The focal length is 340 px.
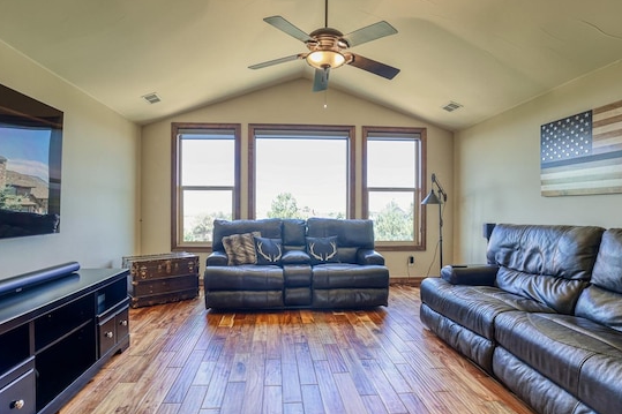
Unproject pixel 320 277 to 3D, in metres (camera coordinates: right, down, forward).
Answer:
(0.11, 0.82, 3.95)

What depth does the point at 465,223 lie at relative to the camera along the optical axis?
516 cm

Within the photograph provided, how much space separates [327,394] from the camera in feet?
6.88

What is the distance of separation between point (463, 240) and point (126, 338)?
4555 mm

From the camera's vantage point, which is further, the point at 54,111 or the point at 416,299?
the point at 416,299

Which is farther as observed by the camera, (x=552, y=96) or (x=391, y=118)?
(x=391, y=118)

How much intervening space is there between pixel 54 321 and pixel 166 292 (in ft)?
6.70

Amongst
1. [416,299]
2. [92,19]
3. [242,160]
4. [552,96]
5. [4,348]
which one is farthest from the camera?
[242,160]

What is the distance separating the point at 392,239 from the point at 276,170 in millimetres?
2144

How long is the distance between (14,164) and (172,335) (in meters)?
1.83

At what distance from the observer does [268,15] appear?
3295 mm

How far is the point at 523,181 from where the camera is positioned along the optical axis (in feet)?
13.0

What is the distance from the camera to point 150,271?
419 cm

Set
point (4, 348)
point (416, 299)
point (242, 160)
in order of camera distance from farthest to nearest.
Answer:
point (242, 160) > point (416, 299) > point (4, 348)

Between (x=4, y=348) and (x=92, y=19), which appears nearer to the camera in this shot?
(x=4, y=348)

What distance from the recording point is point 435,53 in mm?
3604

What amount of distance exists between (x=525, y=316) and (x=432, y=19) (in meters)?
2.56

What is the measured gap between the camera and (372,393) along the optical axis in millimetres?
2109

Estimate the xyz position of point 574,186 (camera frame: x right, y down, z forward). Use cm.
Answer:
(252, -19, 325)

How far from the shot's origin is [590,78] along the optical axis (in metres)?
3.14

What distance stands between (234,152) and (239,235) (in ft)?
4.91

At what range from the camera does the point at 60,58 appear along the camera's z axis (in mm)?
3039

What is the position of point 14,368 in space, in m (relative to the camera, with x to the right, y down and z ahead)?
(-1.41, 0.77, 1.65)
